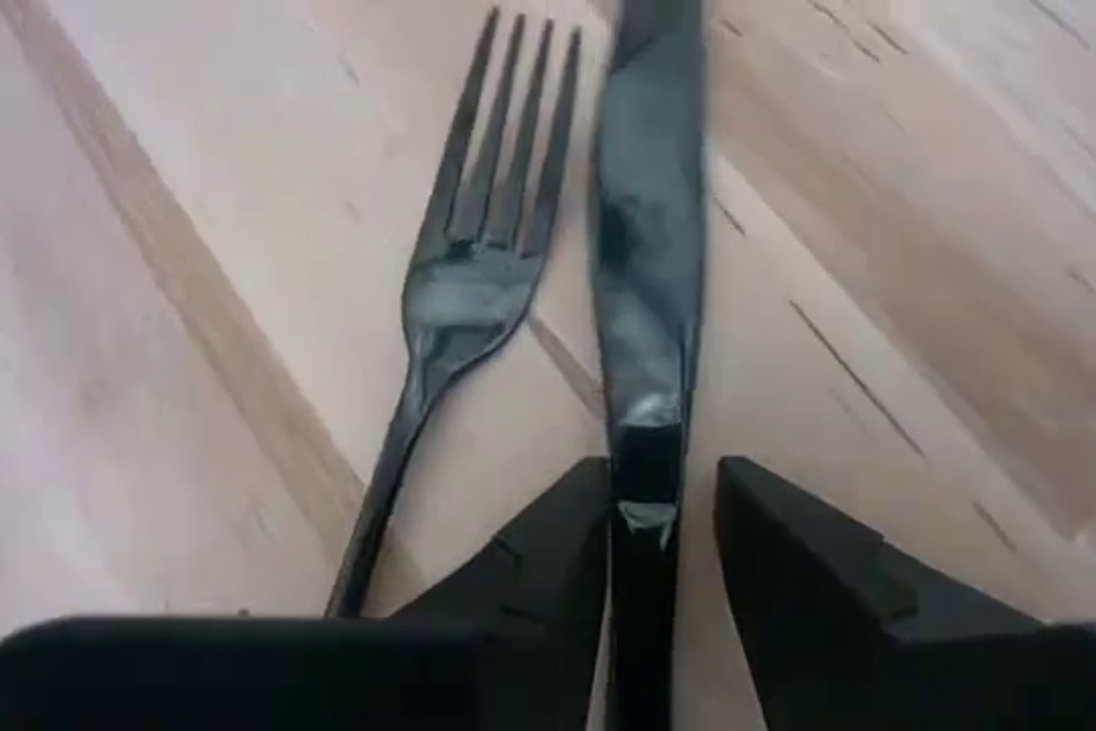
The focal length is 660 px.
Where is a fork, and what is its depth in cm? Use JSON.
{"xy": [475, 262], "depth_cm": 11.5}
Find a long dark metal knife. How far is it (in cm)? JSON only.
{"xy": [646, 193], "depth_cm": 11.4}
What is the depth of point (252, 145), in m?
0.124
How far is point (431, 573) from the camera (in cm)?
10.9
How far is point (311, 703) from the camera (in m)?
0.036
